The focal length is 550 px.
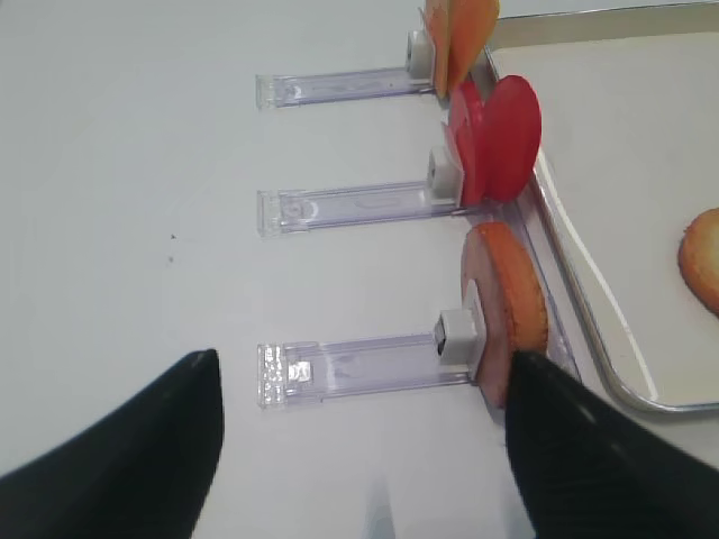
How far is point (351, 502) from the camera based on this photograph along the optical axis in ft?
0.958

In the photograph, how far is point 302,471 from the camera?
0.990 ft

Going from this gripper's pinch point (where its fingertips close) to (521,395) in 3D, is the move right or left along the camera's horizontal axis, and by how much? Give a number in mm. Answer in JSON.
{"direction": "right", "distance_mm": 31}

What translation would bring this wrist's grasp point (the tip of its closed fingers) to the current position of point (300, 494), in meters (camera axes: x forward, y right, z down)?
(0.174, -0.033, 0.105)

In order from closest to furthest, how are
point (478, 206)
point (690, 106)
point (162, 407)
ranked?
point (162, 407) → point (478, 206) → point (690, 106)

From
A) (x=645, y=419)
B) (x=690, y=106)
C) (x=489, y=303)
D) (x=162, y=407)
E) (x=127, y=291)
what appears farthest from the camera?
(x=690, y=106)

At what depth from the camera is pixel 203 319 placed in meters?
0.358

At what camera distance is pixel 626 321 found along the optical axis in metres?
0.349

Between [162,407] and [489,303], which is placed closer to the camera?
[162,407]

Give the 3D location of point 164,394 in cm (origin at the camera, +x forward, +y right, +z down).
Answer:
(9.4, -3.3, 2.6)

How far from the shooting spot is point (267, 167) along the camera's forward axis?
1.424 ft

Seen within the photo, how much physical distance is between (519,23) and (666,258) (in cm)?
25.6

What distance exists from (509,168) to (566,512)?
287 millimetres

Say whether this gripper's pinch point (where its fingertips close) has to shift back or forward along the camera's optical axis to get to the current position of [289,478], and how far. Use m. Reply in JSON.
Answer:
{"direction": "forward", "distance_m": 0.179}

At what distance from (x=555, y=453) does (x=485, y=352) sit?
0.649 feet

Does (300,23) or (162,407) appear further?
(300,23)

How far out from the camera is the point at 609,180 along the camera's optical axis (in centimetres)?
41.5

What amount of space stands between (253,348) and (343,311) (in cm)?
6.1

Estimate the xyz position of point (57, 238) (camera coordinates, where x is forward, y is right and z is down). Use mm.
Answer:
(401, -219, -5)

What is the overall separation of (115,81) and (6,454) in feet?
1.071

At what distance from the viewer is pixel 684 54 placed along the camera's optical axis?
0.492 meters

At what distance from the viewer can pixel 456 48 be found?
0.426 metres

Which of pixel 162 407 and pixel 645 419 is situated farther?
pixel 645 419

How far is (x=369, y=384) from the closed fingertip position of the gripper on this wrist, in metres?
0.215

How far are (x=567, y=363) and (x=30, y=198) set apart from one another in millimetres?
401

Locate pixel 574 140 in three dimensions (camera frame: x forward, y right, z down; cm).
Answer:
(44.1, 17.0, -8.3)

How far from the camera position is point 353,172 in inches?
16.90
